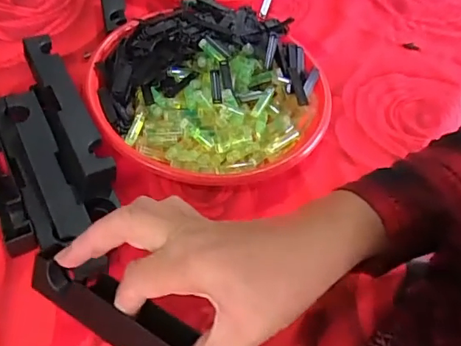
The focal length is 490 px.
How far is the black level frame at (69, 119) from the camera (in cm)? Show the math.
Edge pixels: (29, 37), (112, 202)
Physical span ≈ 17.8 cm
Span in pixels = √((112 - 29)² + (202 - 37)²) = 185 px
Distance from the camera = focal length × physical span / span in pixels = 490 × 17.8 / 185 = 47.1 cm
